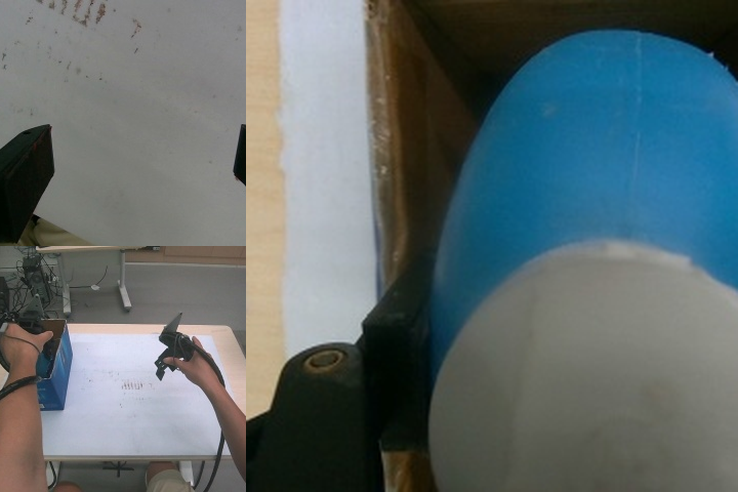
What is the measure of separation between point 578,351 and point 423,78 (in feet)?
0.309

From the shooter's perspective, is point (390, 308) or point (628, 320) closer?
point (628, 320)

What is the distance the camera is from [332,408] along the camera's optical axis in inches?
2.47

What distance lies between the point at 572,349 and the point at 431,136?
0.092 m

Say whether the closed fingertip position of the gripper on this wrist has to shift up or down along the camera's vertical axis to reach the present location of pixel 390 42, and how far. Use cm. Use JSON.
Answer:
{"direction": "up", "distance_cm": 5.3}

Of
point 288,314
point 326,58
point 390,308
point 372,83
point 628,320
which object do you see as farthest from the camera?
point 288,314

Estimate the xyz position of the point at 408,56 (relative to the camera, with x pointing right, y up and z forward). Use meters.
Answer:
(-0.020, 0.047, 0.112)

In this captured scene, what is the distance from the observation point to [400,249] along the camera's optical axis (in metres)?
0.090

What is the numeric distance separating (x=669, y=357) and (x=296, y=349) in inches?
11.99

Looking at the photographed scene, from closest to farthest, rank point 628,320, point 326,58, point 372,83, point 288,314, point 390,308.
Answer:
1. point 628,320
2. point 390,308
3. point 372,83
4. point 326,58
5. point 288,314

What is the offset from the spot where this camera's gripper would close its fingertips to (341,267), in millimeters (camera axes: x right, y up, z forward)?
(-118, -7, 185)

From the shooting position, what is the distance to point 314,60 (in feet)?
0.911

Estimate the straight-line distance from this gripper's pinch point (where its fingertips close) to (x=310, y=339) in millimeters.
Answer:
248

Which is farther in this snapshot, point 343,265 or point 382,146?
point 343,265

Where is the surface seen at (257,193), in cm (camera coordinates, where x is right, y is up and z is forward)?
(-15.9, 3.6, 31.8)

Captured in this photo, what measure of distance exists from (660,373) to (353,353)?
4.9 cm

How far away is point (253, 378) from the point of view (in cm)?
34.5

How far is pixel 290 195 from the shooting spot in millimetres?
297

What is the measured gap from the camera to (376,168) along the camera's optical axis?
4.21 inches

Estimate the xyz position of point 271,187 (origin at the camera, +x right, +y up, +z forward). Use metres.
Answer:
(-0.148, 0.040, 0.316)

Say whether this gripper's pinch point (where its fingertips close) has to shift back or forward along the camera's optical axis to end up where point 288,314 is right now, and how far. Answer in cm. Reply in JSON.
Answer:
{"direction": "forward", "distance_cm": 20.0}

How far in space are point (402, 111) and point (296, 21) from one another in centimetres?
21.8

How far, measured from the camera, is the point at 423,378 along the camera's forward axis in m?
0.079

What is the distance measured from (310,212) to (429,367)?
0.243 metres

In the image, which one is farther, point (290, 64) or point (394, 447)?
point (290, 64)

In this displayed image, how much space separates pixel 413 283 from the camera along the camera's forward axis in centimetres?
8.8

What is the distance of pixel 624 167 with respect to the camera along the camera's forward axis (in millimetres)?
69
